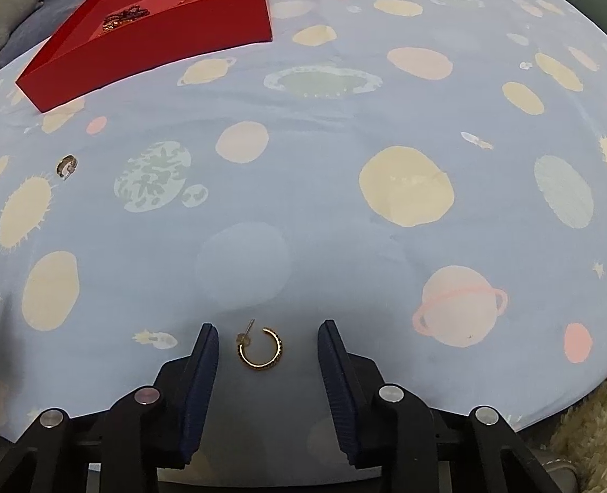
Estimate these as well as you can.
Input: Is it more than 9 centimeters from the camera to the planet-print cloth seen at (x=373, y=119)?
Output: yes
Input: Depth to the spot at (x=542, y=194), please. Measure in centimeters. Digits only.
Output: 14.3
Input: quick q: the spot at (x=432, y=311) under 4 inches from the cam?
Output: no
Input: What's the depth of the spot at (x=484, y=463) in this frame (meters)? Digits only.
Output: 0.052
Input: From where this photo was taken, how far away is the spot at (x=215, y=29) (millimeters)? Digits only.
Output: 203
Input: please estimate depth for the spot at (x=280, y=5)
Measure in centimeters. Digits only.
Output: 25.5
